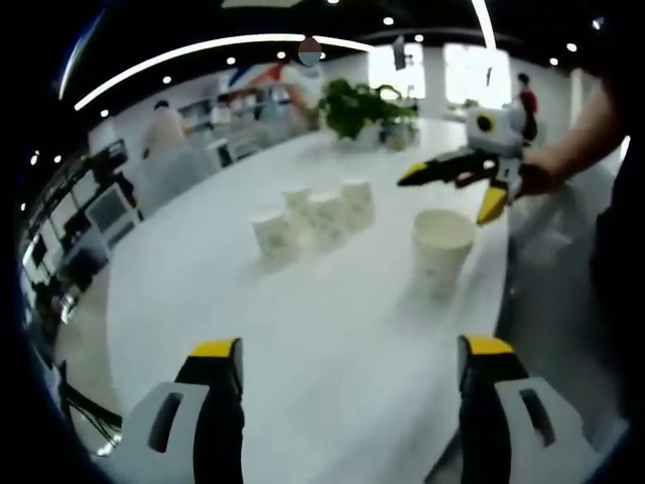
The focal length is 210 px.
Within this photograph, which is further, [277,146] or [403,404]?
[277,146]

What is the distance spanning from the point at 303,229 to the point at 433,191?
325mm

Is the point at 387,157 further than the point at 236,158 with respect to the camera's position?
No

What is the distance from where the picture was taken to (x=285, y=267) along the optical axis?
335mm

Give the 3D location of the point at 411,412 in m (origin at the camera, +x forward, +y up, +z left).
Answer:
(0.157, -0.162, -0.065)

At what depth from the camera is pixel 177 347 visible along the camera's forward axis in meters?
0.224

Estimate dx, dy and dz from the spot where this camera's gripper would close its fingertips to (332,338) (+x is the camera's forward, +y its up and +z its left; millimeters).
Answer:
(112, -55, 13)

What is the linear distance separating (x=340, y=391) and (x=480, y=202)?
0.480m

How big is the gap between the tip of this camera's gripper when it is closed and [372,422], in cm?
12.6

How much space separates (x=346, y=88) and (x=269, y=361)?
2.921 feet

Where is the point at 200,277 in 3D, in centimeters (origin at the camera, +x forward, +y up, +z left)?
(33.6, -5.6, 27.5)

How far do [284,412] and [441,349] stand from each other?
185mm

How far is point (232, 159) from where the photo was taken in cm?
232.1

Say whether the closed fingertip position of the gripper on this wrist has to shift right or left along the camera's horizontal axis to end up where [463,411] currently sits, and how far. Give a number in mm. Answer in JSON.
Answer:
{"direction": "right", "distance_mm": 54}

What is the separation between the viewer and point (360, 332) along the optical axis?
238 millimetres

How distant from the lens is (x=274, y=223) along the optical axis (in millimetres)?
296

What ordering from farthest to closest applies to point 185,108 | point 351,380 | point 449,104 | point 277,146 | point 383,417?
point 449,104, point 185,108, point 277,146, point 351,380, point 383,417

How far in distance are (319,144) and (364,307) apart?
934 millimetres

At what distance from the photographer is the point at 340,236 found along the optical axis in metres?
0.355

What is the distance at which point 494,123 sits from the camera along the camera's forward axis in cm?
18.2

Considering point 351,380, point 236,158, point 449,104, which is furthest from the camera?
point 449,104

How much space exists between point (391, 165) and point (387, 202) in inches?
9.68

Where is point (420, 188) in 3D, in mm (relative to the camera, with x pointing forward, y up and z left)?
(500, 150, -189)

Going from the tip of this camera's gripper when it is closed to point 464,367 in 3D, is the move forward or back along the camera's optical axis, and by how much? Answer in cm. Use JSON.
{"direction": "back", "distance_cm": 4.5}

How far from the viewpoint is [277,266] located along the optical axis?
33.8cm

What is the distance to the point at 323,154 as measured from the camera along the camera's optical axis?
813 mm

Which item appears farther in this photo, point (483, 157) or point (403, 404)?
point (483, 157)
